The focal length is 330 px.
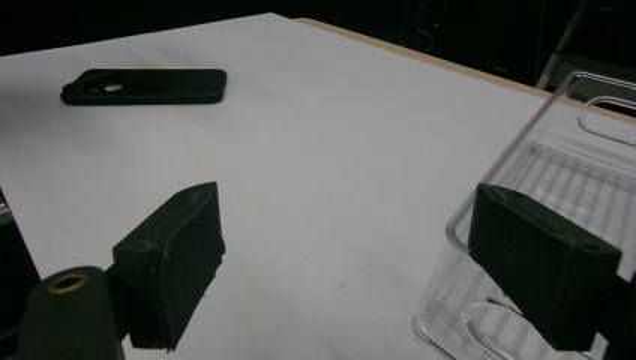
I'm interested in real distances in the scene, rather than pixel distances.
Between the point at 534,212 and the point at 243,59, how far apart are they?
1.486 ft

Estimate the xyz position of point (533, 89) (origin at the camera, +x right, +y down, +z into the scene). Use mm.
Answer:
(330, -139, 492)

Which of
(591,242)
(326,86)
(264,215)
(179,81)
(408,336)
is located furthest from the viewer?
(326,86)

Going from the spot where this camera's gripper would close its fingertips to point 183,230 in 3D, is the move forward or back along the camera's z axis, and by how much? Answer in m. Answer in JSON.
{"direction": "back", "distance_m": 0.041}

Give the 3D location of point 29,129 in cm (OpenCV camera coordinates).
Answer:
(-26.8, -4.7, 30.2)

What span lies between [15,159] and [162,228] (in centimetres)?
29.6

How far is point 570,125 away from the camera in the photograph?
30.8 centimetres

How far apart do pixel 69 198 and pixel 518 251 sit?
0.278 metres

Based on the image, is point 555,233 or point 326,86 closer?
point 555,233

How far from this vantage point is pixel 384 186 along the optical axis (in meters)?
0.263

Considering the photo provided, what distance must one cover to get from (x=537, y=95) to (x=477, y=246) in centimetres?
49.4

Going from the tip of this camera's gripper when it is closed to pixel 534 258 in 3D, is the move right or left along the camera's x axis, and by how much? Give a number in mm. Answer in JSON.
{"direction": "right", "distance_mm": 40}

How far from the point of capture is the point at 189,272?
0.244ft

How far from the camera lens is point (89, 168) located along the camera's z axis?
263 millimetres

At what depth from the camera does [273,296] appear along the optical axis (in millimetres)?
185

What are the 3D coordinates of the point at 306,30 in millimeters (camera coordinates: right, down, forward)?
(-18, -269, 582)

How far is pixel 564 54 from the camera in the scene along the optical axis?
1382 millimetres

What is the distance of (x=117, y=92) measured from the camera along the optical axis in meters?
0.346

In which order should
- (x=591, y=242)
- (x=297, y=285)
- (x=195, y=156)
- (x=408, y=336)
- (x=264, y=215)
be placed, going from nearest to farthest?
(x=591, y=242) < (x=408, y=336) < (x=297, y=285) < (x=264, y=215) < (x=195, y=156)

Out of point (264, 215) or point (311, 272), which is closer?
point (311, 272)

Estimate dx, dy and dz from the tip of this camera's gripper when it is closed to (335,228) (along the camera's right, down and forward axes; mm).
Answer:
(4, 25, 114)

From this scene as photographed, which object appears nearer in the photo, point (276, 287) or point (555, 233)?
point (555, 233)

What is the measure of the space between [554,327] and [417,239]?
0.155 metres

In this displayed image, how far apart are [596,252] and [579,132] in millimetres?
325

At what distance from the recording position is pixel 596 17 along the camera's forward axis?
1.323 meters

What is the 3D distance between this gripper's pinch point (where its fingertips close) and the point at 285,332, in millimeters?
95

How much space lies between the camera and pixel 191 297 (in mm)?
76
